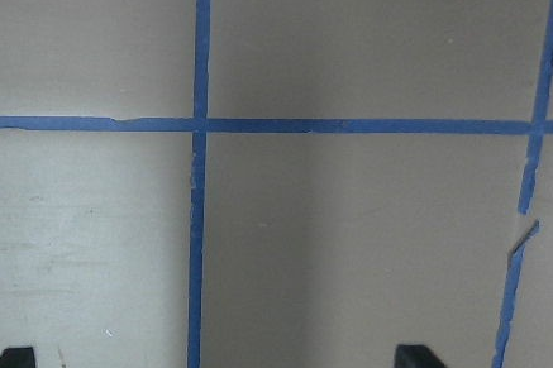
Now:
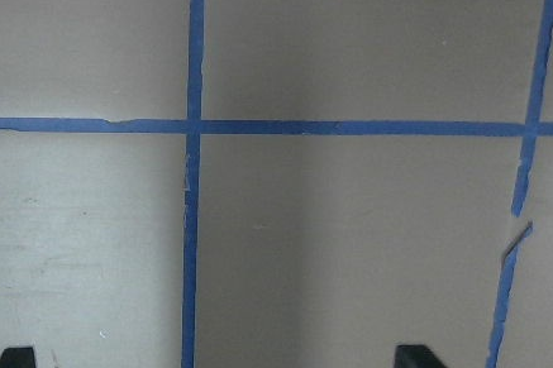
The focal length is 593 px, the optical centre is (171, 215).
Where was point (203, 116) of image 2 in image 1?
[209, 115]
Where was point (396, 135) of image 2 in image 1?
[402, 134]
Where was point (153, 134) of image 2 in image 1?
[160, 133]
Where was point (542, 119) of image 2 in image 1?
[549, 117]
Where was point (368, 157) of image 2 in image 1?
[374, 155]
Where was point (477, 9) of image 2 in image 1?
[483, 7]
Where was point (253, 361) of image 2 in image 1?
[259, 359]
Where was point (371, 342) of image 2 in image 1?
[377, 340]
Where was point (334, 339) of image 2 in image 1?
[340, 338]
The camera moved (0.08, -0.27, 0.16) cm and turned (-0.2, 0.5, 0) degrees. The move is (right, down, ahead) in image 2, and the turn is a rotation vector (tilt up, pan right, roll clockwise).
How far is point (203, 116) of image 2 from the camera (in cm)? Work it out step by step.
In image 1: (209, 115)
Lens distortion: small
Without the rotation = (209, 115) rotated by (0.2, -0.5, 0) degrees = (204, 113)
Parallax in y = 113 − 116 = -3 px, too small to triangulate
Depth ≈ 42.2 cm
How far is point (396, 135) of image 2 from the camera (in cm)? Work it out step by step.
In image 1: (402, 134)
Lens distortion: small
Without the rotation = (402, 134) rotated by (0.2, -0.5, 0) degrees = (396, 132)
Parallax in y = 132 − 135 = -3 px, too small to triangulate
Depth ≈ 42.4 cm
